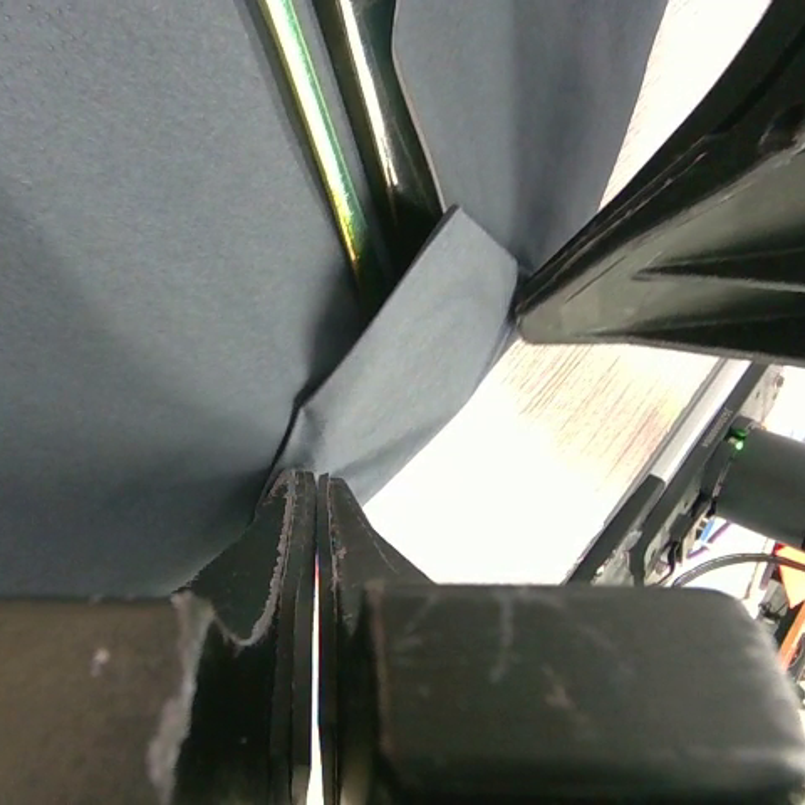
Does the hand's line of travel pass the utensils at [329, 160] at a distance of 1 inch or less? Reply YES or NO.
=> NO
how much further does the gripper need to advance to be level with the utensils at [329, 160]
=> about 1.5 inches
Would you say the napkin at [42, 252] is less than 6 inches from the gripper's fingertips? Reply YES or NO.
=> YES
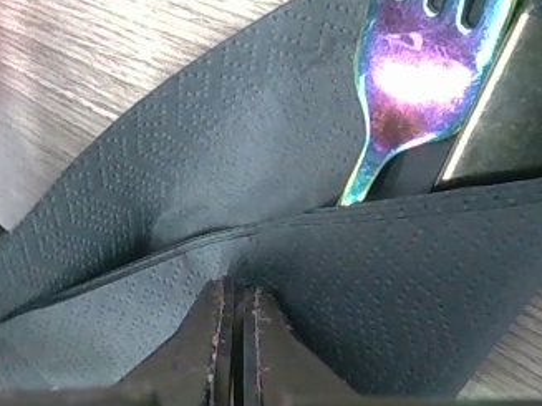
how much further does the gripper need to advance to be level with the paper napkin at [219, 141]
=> about 0.8 inches
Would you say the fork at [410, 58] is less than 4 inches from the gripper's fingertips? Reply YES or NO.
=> YES
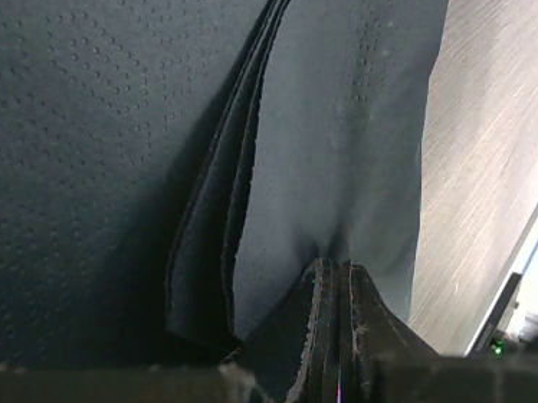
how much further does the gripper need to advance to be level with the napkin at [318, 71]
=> about 0.6 inches
